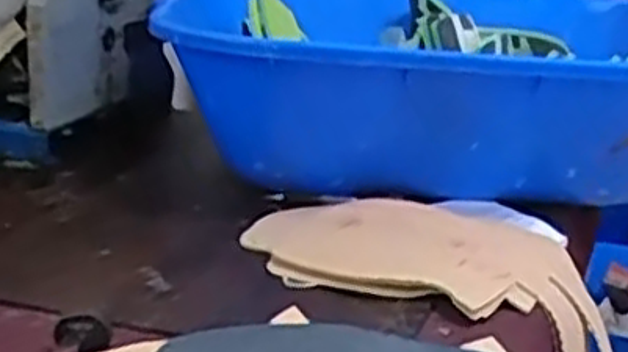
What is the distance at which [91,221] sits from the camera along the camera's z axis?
0.920 meters

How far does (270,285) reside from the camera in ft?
2.611

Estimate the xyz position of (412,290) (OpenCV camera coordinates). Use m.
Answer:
(0.077, 0.089, 0.779)

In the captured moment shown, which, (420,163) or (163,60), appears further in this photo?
(163,60)

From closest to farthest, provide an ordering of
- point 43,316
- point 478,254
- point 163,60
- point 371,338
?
point 371,338
point 43,316
point 478,254
point 163,60

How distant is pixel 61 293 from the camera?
2.538 ft

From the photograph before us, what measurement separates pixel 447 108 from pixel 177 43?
24.4 centimetres

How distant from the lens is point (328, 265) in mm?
812

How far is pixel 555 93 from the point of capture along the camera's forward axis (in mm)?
885

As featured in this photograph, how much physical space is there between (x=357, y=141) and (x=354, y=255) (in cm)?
14.8

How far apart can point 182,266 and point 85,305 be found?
0.096m

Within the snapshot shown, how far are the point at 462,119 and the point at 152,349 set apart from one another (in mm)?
406

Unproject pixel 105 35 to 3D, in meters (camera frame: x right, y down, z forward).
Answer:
(-0.213, -0.145, 1.048)

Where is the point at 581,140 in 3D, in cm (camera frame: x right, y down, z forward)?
(25.2, -3.4, 93.0)

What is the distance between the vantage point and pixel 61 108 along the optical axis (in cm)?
104.2

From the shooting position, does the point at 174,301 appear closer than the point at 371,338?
No

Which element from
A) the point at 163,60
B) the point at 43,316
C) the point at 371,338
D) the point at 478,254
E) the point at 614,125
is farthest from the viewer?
the point at 163,60

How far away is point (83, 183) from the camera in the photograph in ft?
3.333

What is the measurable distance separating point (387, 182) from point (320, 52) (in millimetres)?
165

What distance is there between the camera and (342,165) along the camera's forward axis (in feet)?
3.127

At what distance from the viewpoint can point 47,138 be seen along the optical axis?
98.5 centimetres

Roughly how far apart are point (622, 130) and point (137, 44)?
525 mm

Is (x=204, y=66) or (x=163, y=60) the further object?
(x=163, y=60)
